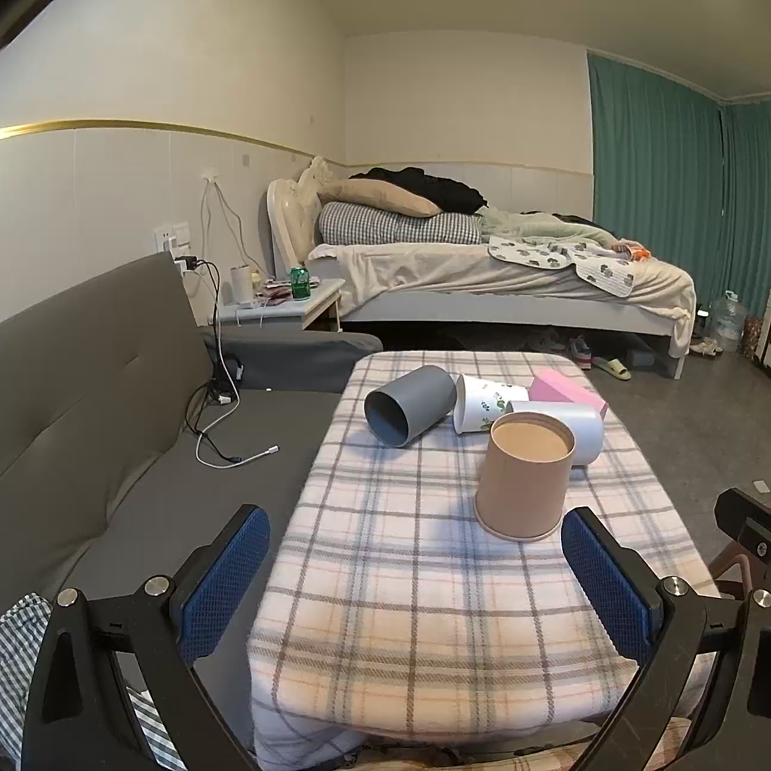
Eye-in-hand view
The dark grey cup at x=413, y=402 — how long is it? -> 11.6 cm
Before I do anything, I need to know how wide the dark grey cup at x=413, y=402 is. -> 6.6 cm
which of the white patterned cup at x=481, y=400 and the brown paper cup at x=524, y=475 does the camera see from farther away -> the white patterned cup
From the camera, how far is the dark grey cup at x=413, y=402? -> 40.3 cm
